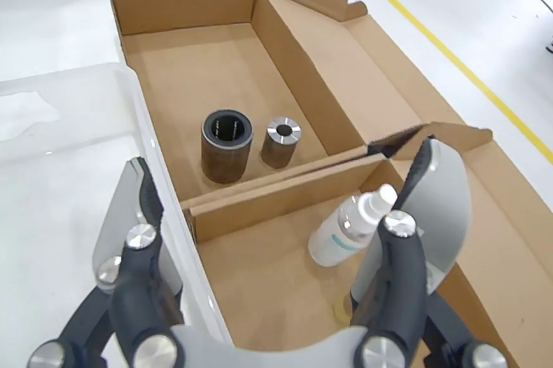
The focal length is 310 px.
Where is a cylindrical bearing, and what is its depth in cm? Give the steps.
Position in the image: (218, 156)
Edge pixels: (201, 146), (250, 146)
Span in pixels = 250 - 201 = 49 px
Physical span ≈ 4.8 cm
Depth = focal length · physical span / span in pixels = 310 · 4.8 / 49 = 30.4 cm
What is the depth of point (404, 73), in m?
0.538
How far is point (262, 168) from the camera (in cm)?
36.8
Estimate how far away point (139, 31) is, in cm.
44.4
